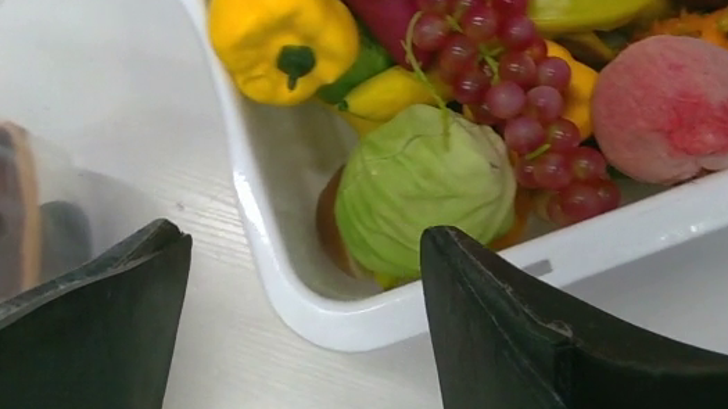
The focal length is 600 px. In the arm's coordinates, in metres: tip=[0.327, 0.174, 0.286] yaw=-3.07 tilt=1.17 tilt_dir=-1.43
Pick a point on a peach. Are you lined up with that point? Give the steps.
Peach: pixel (677, 103)
Going straight down, the gripper lands at: (362, 285)
Error right in the image ≈ 0.140 m
Error up in the image ≈ 0.069 m
Image right, in the arm's axes = (cos(yaw), sin(yaw)) = (cos(-3.07), sin(-3.07)) = (-0.997, -0.072)
Image up, in the arm's axes = (-sin(yaw), cos(yaw)) = (0.072, -0.997)
Move = error right × image right + error up × image up = 0.140 × (-0.997, -0.072) + 0.069 × (0.072, -0.997) = (-0.135, -0.079) m
New position = tip + move = (0.327, 0.174) + (-0.135, -0.079) = (0.192, 0.095) m
Length of the move = √((-0.135)² + (-0.079)²) = 0.156 m
Lined up (within 0.02 m)? 0.156 ≥ 0.02, so no
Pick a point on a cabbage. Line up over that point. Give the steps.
Cabbage: pixel (427, 176)
Going straight down, the gripper lands at: (362, 285)
Error right in the image ≈ 0.035 m
Error up in the image ≈ 0.048 m
Image right, in the arm's axes = (cos(yaw), sin(yaw)) = (cos(-3.07), sin(-3.07)) = (-0.997, -0.072)
Image up, in the arm's axes = (-sin(yaw), cos(yaw)) = (0.072, -0.997)
Move = error right × image right + error up × image up = 0.035 × (-0.997, -0.072) + 0.048 × (0.072, -0.997) = (-0.031, -0.050) m
New position = tip + move = (0.327, 0.174) + (-0.031, -0.050) = (0.296, 0.124) m
Length of the move = √((-0.031)² + (-0.050)²) = 0.059 m
Lined up to begin with (within 0.02 m)? 0.059 ≥ 0.02, so no
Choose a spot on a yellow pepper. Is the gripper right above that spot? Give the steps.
Yellow pepper: pixel (284, 40)
Going straight down, the gripper lands at: (362, 285)
Error right in the image ≈ -0.034 m
Error up in the image ≈ 0.119 m
Image right, in the arm's axes = (cos(yaw), sin(yaw)) = (cos(-3.07), sin(-3.07)) = (-0.997, -0.072)
Image up, in the arm's axes = (-sin(yaw), cos(yaw)) = (0.072, -0.997)
Move = error right × image right + error up × image up = -0.034 × (-0.997, -0.072) + 0.119 × (0.072, -0.997) = (0.042, -0.116) m
New position = tip + move = (0.327, 0.174) + (0.042, -0.116) = (0.369, 0.058) m
Length of the move = √(0.042² + (-0.116)²) = 0.123 m
Lined up (within 0.02 m)? 0.123 ≥ 0.02, so no
